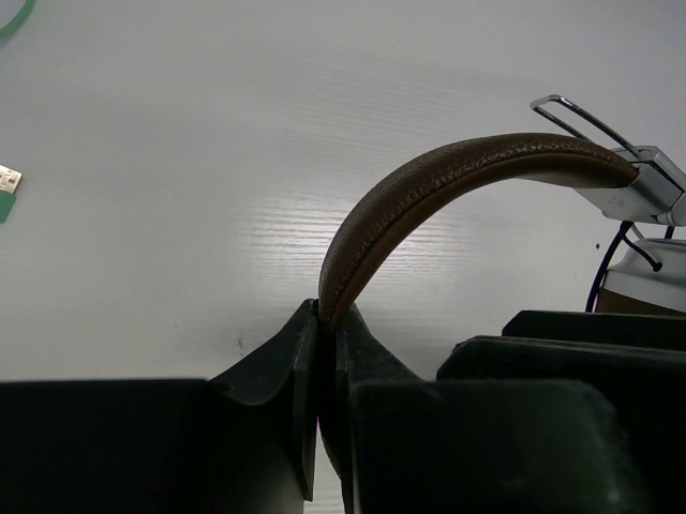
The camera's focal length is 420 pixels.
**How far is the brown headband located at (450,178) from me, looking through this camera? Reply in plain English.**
Somewhere near 11.4 centimeters.

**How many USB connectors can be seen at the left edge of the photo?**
One USB connector can be seen at the left edge.

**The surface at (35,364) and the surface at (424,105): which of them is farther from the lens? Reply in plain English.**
The surface at (424,105) is deeper.

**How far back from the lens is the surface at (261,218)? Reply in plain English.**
Somewhere near 26.1 centimeters.

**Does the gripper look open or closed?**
The gripper looks closed, with its black fingers brought together around part of the object.

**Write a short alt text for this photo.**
A robot gripper's black fingers meet at the brown padded headband of a pair of headphones above a pale tabletop.

